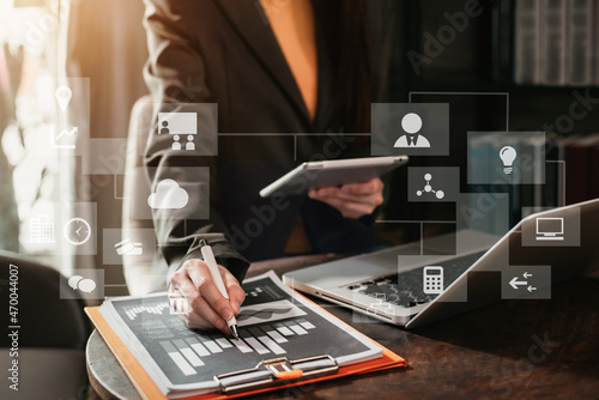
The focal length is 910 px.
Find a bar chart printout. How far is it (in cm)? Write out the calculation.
Location: (227, 353)
Opposite edges: (121, 339), (377, 346)
Span in the image = sqrt((377 - 121)^2 + (346 - 339)^2) = 256 px
True span: about 25.7 cm
Distance from the camera = focal length * true span / span in the image = 910 * 25.7 / 256 = 91.4 cm
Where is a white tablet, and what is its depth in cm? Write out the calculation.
Location: (332, 174)
Opposite edges: (260, 191), (406, 158)
Span in the image = sqrt((406 - 260)^2 + (191 - 158)^2) = 150 px
True span: about 18.5 cm
Distance from the camera = focal length * true span / span in the image = 910 * 18.5 / 150 = 112.2 cm
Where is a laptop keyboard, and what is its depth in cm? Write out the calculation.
Location: (412, 283)
Opposite edges: (345, 288), (485, 252)
Span in the image = sqrt((485 - 345)^2 + (288 - 252)^2) = 145 px
True span: about 16.7 cm
Distance from the camera = focal length * true span / span in the image = 910 * 16.7 / 145 = 104.8 cm
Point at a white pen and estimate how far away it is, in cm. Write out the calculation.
Location: (217, 280)
Opposite edges: (203, 240), (239, 338)
Span in the image = sqrt((239 - 203)^2 + (338 - 240)^2) = 104 px
True span: about 11.5 cm
Distance from the camera = focal length * true span / span in the image = 910 * 11.5 / 104 = 100.6 cm
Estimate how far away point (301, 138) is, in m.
1.455
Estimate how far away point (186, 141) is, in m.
1.249
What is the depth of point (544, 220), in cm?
89.4
